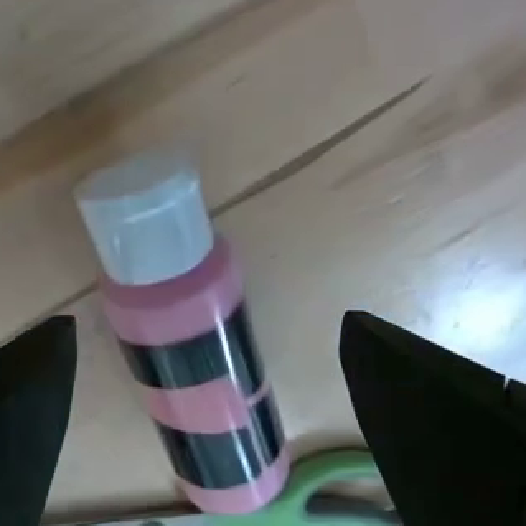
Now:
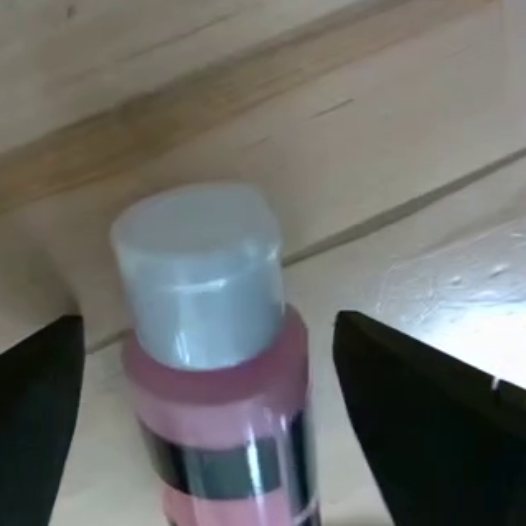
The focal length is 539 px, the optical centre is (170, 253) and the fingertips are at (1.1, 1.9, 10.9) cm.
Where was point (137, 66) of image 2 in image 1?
[79, 70]
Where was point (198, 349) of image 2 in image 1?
[150, 266]
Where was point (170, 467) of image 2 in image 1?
[145, 370]
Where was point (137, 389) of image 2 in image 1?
[110, 305]
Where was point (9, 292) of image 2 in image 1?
[5, 262]
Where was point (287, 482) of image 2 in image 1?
[235, 367]
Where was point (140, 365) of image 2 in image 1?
[110, 289]
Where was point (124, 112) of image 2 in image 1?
[71, 107]
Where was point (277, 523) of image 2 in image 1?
[234, 404]
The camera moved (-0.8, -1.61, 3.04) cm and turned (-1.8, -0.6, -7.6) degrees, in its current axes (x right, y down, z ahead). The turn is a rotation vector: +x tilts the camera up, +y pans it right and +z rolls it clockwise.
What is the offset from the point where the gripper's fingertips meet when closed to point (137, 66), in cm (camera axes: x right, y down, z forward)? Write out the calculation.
In image 1: (79, 70)
Lens distortion: small
Corrected for the turn = (79, 70) rotated by (1.8, 0.6, 7.6) degrees = (110, 41)
Shift in x = 110 - 137 = -27 px
Pixels from centre = 110 - 170 = -60 px
Depth = (focal length * move right - pixels from centre * move ahead) / shift = (539 * (-0.8) - (-60) * 3.04) / (-27) = (-431.2 - (-182.4)) / (-27) = -248.8 / (-27) = 9.2 cm
Right of the camera = (x - centre x) * depth / focal length = (137 - 170) * 9.2 / 539 = -0.6 cm
Down from the camera = (y - centre y) * depth / focal length = (66 - 253) * 9.2 / 539 = -3.2 cm
From the fingertips = (right, down, depth) - fingertips = (-0.6, -3.2, 9.2) - (1.1, 1.9, 10.9) = (-1.7, -5.1, -1.7) cm
If I closed now, would that point be between the fingertips? no
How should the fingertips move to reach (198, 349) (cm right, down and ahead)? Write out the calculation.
In image 1: (150, 266)
Lens distortion: small
Corrected for the turn = (150, 266) rotated by (1.8, 0.6, 7.6) degrees = (155, 247)
Shift in y = 247 - 349 = -102 px
Pixels from centre = 247 - 253 = -6 px
Depth = (focal length * move down - pixels from centre * move ahead) / shift = (539 * (-1.61) - (-6) * 3.04) / (-102) = (-867.79 - (-18.24)) / (-102) = -849.55 / (-102) = 8.3 cm
Right of the camera = (x - centre x) * depth / focal length = (198 - 170) * 8.3 / 539 = 0.4 cm
Down from the camera = (y - centre y) * depth / focal length = (349 - 253) * 8.3 / 539 = 1.5 cm
From the fingertips = (right, down, depth) - fingertips = (0.4, 1.5, 8.3) - (1.1, 1.9, 10.9) = (-0.7, -0.4, -2.6) cm
If I closed now, would that point be between the fingertips? maybe
